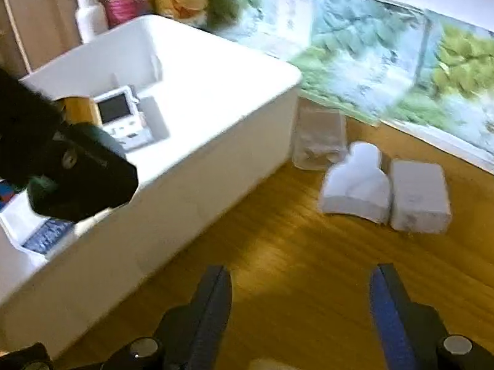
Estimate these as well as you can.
If objects in the photo were listed from top to bottom, which of the bottle at (92, 19) or the white curved block at (355, 186) would come earlier? the bottle
Scanning the picture right to left like Arabic text, which would you reach first, the white curved block at (355, 186) or the bottle at (92, 19)? the white curved block
Would cropping away the right half of this picture keep the bottle at (92, 19) in view? yes
